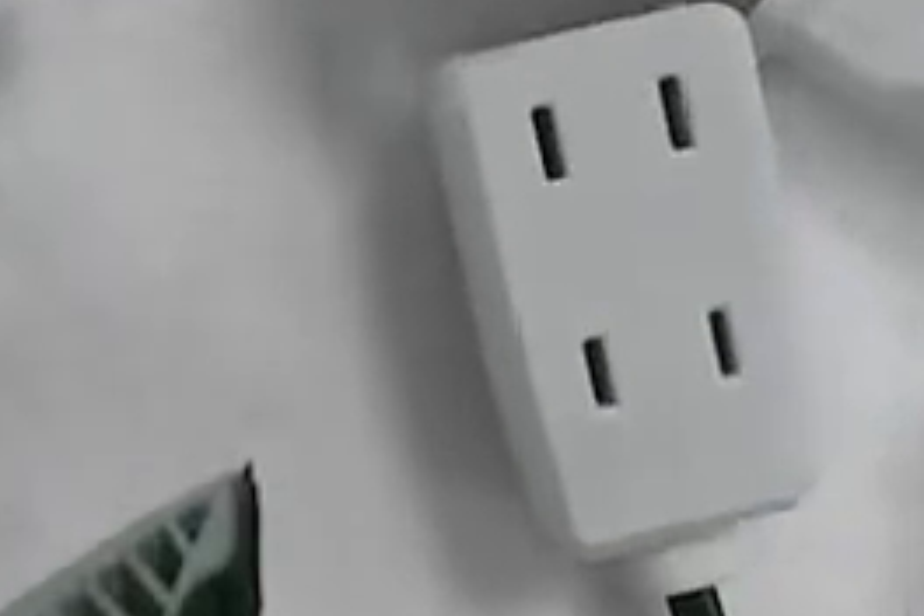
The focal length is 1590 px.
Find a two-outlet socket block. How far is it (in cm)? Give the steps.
Pixel: (614, 264)
Opposite edges: (579, 30), (690, 540)
Size in the image = √((690 - 579)² + (540 - 30)²) = 522 px
Actual size ≈ 4.5 cm
Depth = focal length · actual size / size in the image = 1590 · 4.5 / 522 = 13.7 cm
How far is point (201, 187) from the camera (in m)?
0.147
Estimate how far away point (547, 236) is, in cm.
13.1
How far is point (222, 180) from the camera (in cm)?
14.7
